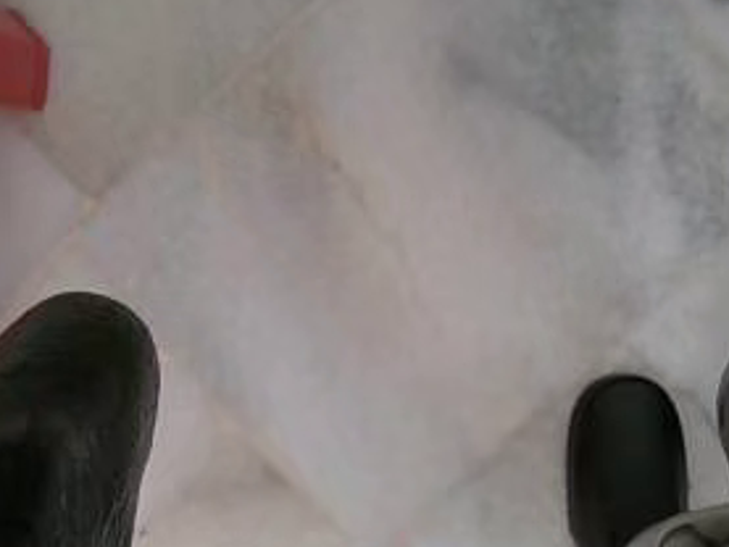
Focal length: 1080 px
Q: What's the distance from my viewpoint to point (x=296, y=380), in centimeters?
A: 64.0
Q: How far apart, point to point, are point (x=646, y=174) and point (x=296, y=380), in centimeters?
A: 24.4
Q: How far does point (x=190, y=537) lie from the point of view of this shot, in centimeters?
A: 63.8
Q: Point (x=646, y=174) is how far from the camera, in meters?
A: 0.637
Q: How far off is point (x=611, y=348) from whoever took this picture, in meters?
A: 0.636
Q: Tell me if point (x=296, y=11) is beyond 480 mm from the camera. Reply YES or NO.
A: YES
